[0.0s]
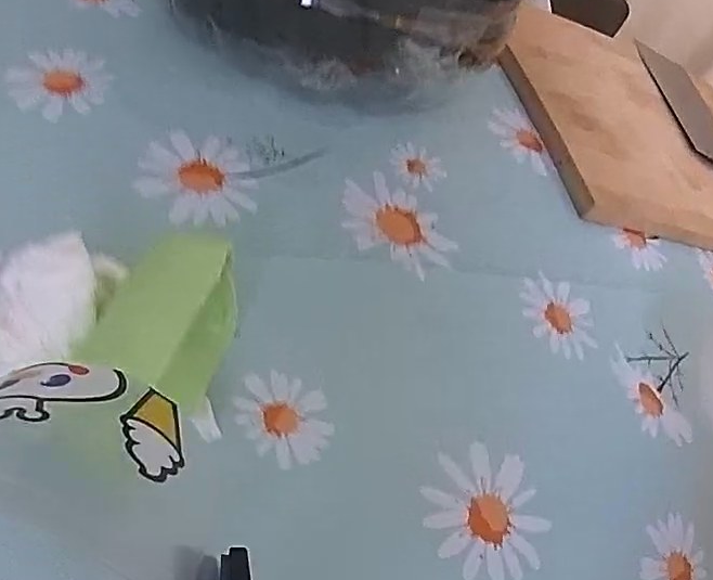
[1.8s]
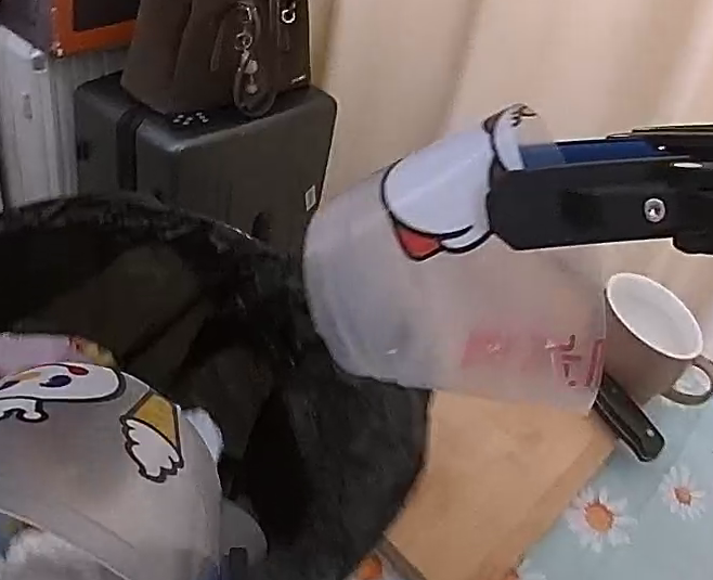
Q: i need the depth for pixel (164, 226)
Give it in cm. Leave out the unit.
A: 31.7
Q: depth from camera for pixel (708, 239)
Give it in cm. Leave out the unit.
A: 14.1
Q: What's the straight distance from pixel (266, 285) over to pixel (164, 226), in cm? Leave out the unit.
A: 6.4
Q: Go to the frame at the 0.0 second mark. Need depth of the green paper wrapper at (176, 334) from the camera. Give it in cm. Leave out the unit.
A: 19.6
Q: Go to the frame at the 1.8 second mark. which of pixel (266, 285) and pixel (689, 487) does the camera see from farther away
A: pixel (689, 487)
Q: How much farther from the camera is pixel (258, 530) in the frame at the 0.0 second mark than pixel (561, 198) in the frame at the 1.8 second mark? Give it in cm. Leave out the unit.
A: 8.8
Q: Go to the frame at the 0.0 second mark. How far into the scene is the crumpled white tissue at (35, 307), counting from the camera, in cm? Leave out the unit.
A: 20.1
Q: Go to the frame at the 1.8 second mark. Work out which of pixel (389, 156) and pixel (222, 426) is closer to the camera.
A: pixel (222, 426)
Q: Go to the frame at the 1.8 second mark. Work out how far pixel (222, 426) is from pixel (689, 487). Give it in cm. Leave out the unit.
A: 41.2
